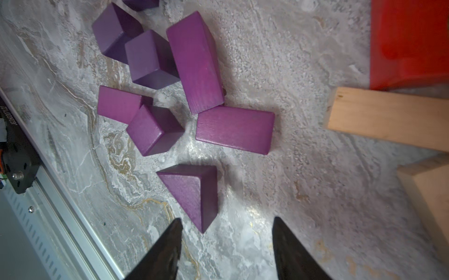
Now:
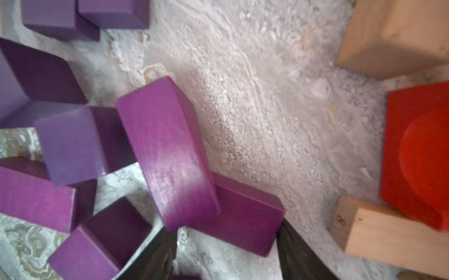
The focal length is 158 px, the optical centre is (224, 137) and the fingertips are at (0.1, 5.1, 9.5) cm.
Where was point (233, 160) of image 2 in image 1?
[240, 72]
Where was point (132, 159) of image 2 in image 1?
[174, 76]
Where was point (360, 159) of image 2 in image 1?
[348, 57]
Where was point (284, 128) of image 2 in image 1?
[279, 42]
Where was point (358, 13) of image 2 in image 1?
out of view
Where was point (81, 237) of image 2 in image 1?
[143, 111]
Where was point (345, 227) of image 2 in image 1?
[330, 109]
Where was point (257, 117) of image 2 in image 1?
[258, 37]
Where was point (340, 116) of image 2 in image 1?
[327, 23]
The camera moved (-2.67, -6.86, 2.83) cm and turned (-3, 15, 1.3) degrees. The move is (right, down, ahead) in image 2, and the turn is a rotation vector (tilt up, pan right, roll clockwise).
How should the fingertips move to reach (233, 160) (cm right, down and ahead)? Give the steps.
Match in image 1: (240, 72)
Lens distortion: small, but non-square pixels can throw off triangulation
Depth by eye ~ 9.7 cm
Right of the camera = (x - centre x) * depth / focal length = (233 - 224) * 9.7 / 158 = 0.6 cm
Down from the camera = (y - centre y) * depth / focal length = (160 - 137) * 9.7 / 158 = 1.4 cm
Offset = (right, down, depth) - fingertips = (0.6, 1.4, 9.7) - (0.1, 5.1, 9.5) = (0.5, -3.7, 0.2) cm
Between the fingers? no
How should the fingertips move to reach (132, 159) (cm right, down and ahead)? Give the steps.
Match in image 1: (174, 76)
Lens distortion: small, but non-square pixels can throw off triangulation
Depth by eye ~ 8.9 cm
Right of the camera = (x - centre x) * depth / focal length = (132 - 224) * 8.9 / 158 = -5.2 cm
Down from the camera = (y - centre y) * depth / focal length = (159 - 137) * 8.9 / 158 = 1.2 cm
Offset = (right, down, depth) - fingertips = (-5.2, 1.2, 8.9) - (0.1, 5.1, 9.5) = (-5.3, -3.9, -0.6) cm
Between the fingers? no
